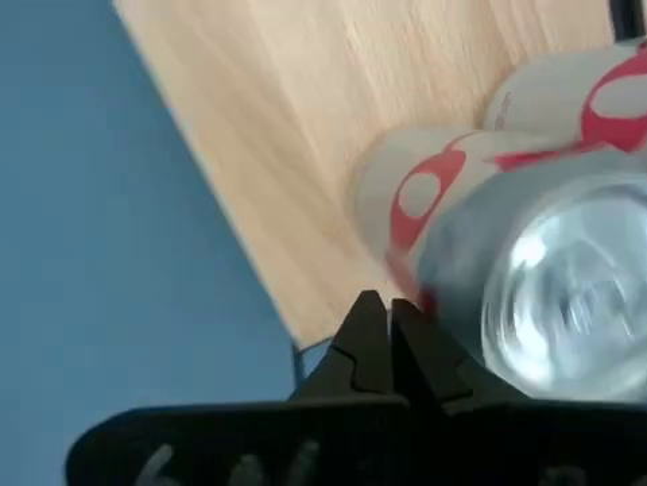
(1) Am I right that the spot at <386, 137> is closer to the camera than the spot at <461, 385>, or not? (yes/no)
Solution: no
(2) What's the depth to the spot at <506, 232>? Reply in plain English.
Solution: That's 9.6cm.
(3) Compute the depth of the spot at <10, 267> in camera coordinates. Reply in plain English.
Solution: 24.0cm from the camera.
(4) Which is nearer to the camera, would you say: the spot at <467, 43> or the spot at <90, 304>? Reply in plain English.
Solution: I'd say the spot at <467, 43>.
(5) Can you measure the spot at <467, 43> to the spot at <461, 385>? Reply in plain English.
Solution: Somewhere around 18.0cm.
